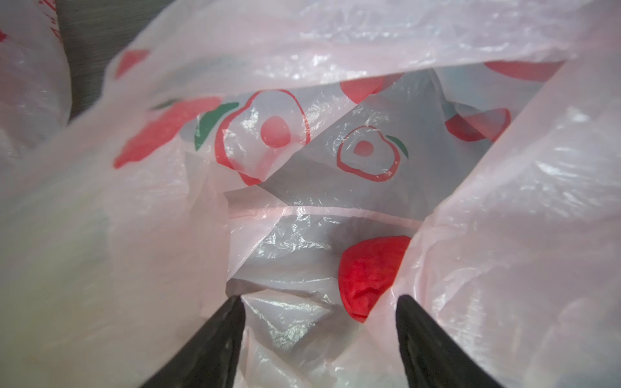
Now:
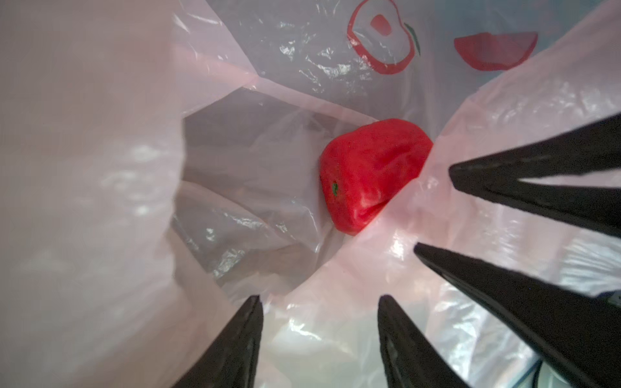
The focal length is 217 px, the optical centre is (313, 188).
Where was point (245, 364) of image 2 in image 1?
on the gripper
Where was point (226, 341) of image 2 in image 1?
on the gripper
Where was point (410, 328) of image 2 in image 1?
on the gripper
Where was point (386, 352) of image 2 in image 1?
on the gripper
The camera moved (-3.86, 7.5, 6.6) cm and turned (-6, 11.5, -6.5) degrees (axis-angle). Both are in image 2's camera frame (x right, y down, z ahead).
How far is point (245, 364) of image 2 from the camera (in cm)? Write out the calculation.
In image 1: it moves with the camera, so can't triangulate
Depth: about 7.8 cm
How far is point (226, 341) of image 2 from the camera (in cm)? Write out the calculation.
In image 1: it moves with the camera, so can't triangulate
Depth: about 6.8 cm
